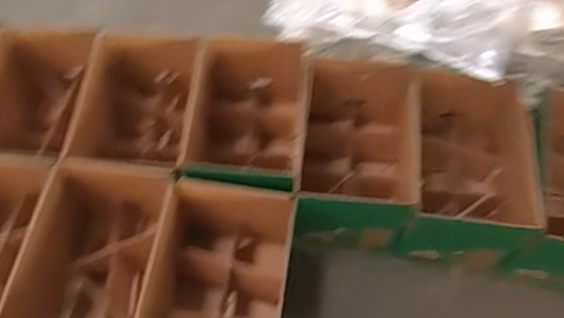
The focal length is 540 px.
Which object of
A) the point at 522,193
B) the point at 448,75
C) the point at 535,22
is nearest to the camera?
the point at 535,22

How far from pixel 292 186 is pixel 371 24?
443 millimetres

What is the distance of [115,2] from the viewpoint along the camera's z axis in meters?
1.907

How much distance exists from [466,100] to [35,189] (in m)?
1.160

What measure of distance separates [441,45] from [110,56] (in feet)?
2.997

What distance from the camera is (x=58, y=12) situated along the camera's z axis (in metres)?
1.886

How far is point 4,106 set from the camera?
5.038 ft

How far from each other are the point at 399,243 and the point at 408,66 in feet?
1.487

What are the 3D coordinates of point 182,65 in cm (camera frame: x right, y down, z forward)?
(-29.2, -27.3, 158.0)

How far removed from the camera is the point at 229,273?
4.228ft

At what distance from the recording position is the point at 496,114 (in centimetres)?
145.2

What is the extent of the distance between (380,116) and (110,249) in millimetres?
795

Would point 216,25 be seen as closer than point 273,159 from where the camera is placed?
No

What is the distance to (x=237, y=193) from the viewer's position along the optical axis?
126.1 cm

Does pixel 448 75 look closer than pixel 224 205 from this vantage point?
No

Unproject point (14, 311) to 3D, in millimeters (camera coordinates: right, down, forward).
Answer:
(-627, 357, 1297)

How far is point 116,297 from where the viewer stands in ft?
4.326

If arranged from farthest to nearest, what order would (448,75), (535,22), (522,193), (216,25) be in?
(216,25) → (448,75) → (522,193) → (535,22)

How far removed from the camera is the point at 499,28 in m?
1.223

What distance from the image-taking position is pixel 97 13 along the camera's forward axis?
1892mm

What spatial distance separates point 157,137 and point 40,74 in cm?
36.6

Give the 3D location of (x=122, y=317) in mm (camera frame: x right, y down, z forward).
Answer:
(-380, 377, 1305)

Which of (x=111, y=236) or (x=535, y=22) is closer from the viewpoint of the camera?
(x=535, y=22)
